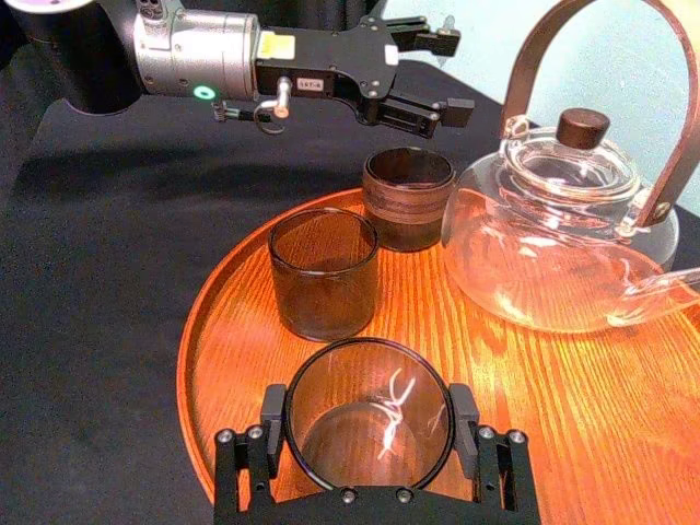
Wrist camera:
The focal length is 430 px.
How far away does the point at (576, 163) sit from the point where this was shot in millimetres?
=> 248
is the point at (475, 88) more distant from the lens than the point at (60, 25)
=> yes
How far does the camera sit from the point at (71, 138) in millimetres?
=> 513
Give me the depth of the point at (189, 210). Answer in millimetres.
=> 395
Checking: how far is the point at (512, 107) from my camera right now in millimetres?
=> 290
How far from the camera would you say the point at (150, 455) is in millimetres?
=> 218
